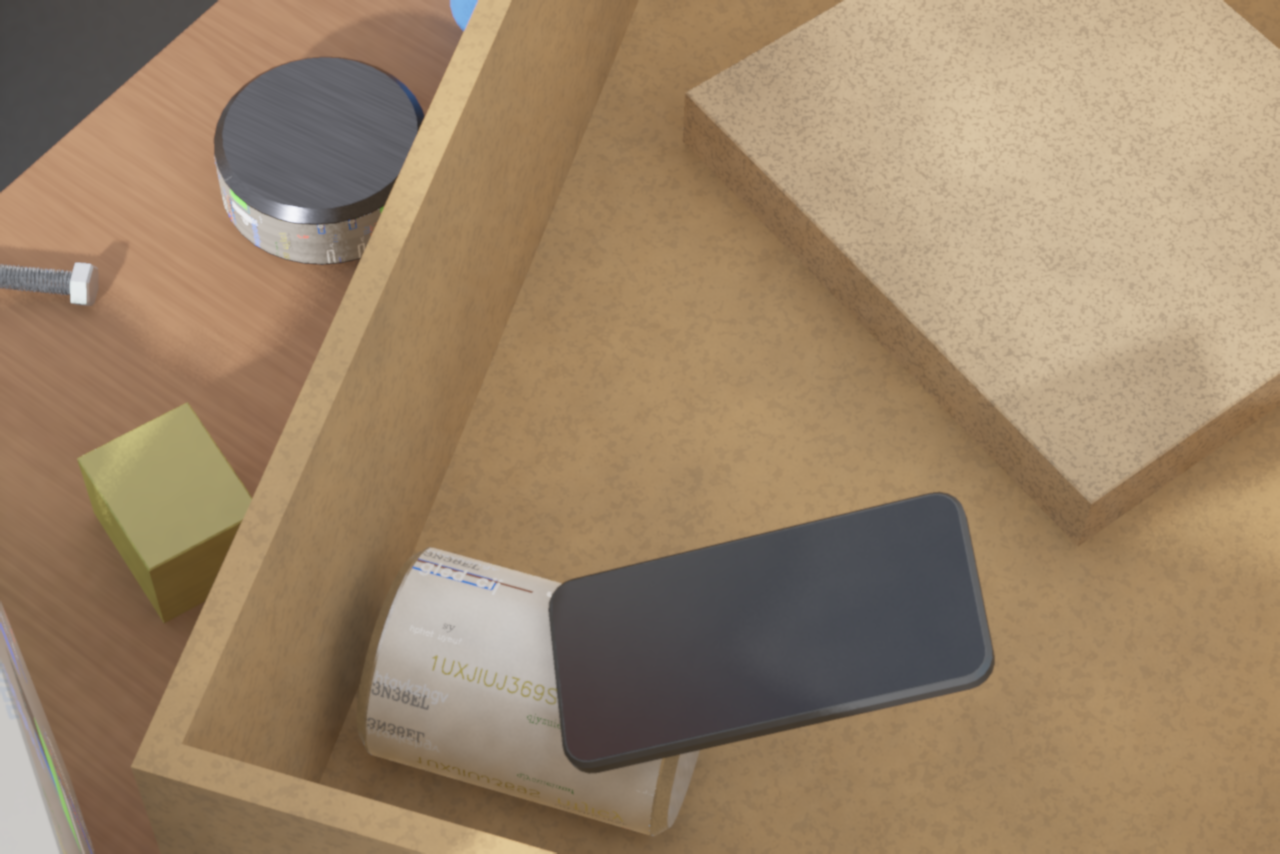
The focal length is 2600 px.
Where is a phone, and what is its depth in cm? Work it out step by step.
Position in the image: (769, 633)
Opposite edges: (555, 679), (980, 584)
Size in pixels = sqrt((980 - 555)^2 + (679 - 584)^2) = 435 px
Physical size ≈ 14.1 cm
Distance = focal length * physical size / size in pixels = 2600 * 14.1 / 435 = 84.3 cm
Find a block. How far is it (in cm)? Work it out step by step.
Position in the image: (167, 506)
Opposite edges: (115, 546), (233, 471)
Size in pixels = sqrt((233 - 115)^2 + (546 - 471)^2) = 140 px
Physical size ≈ 5.2 cm
Distance = focal length * physical size / size in pixels = 2600 * 5.2 / 140 = 96.6 cm
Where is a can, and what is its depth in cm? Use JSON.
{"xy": [491, 695], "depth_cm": 85.9}
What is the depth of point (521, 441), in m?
0.992
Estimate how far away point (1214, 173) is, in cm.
102.7
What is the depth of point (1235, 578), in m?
0.965
